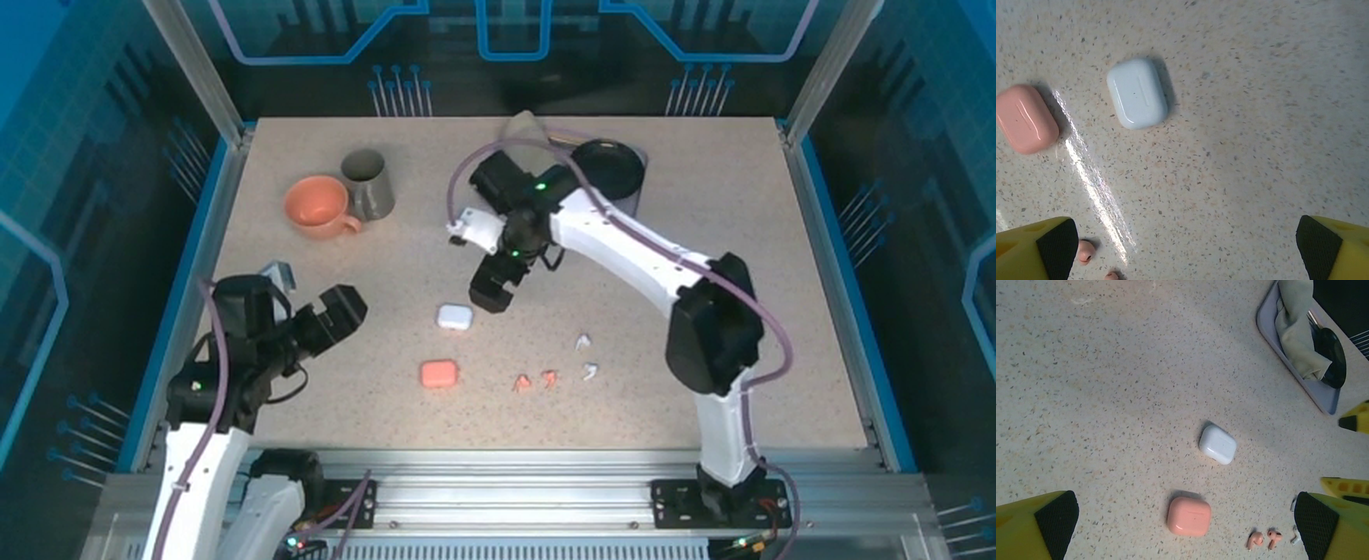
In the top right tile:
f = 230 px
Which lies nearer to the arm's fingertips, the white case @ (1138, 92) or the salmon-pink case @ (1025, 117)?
The white case, it's closer.
